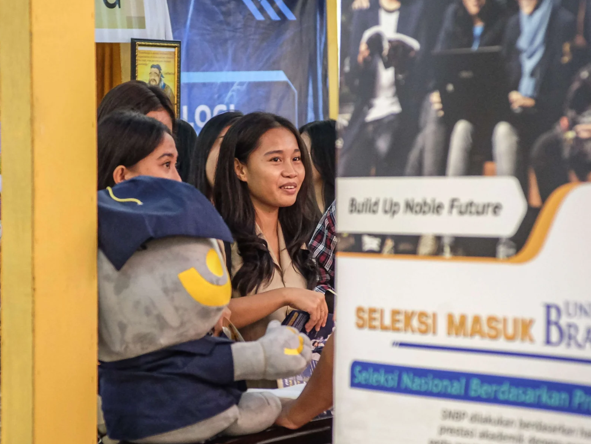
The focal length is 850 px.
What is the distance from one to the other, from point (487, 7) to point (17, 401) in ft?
4.16

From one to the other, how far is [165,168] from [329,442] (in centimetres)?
94

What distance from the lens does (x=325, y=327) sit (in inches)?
121

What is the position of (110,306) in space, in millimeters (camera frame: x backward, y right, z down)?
(-1987, -437, 200)

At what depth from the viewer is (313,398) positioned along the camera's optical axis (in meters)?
2.07

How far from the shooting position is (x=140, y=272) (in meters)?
2.00

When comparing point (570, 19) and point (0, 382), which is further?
point (0, 382)

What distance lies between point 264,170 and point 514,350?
6.03ft

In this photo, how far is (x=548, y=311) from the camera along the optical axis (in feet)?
4.31

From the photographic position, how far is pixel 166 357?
202cm

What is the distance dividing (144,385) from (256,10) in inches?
166

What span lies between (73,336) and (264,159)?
4.51ft

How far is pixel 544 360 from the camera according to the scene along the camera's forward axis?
1319 mm

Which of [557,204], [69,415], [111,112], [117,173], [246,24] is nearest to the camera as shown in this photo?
[557,204]

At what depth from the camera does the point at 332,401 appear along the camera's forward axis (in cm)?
204

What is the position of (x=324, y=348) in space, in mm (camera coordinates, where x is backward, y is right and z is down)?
(-2025, 69, 299)

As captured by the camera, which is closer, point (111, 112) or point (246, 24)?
point (111, 112)

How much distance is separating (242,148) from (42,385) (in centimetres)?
150

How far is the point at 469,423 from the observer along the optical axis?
138 centimetres

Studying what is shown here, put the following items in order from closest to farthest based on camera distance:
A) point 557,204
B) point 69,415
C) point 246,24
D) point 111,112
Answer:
point 557,204 < point 69,415 < point 111,112 < point 246,24

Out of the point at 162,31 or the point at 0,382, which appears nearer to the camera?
the point at 0,382

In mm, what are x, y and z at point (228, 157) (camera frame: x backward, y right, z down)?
(-3117, -248, -234)

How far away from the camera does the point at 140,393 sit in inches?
79.1
